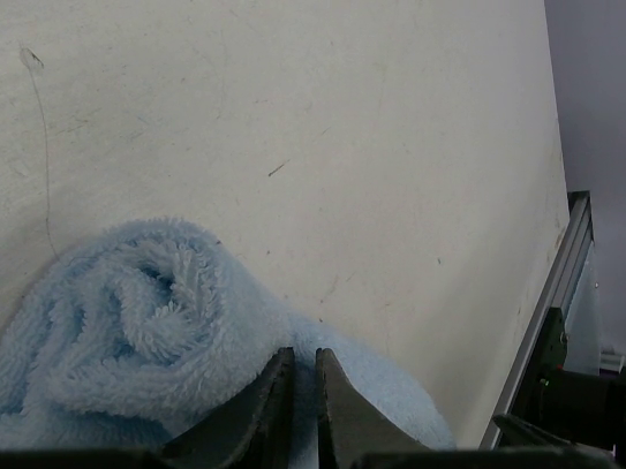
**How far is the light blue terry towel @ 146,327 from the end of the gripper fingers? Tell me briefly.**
The separation between the fingertips and the light blue terry towel @ 146,327 measures 5.9 cm.

